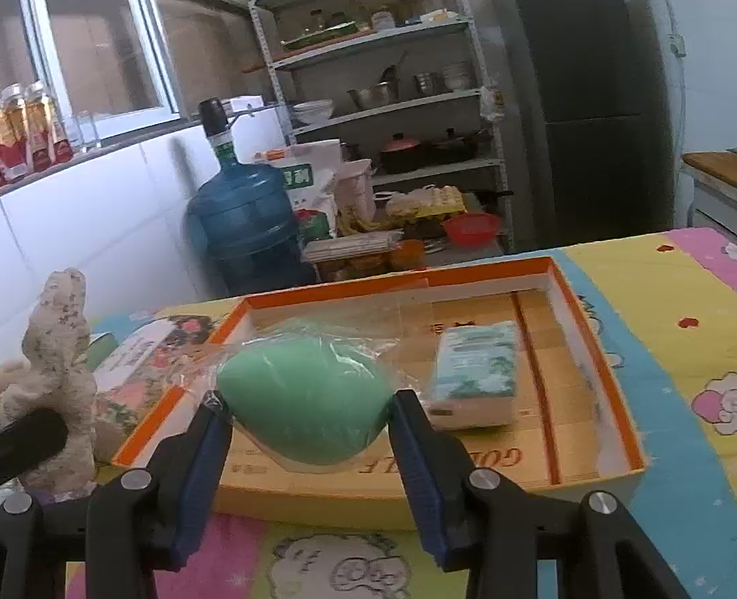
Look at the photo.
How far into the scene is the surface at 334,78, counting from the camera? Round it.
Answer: roughly 2.02 m
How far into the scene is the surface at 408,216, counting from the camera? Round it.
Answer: roughly 1.43 m
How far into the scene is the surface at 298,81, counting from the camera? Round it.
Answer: roughly 2.04 m
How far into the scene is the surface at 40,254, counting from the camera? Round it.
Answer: roughly 0.55 m
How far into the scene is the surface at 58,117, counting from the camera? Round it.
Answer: roughly 0.59 m
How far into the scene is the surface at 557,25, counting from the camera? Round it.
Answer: roughly 1.35 m
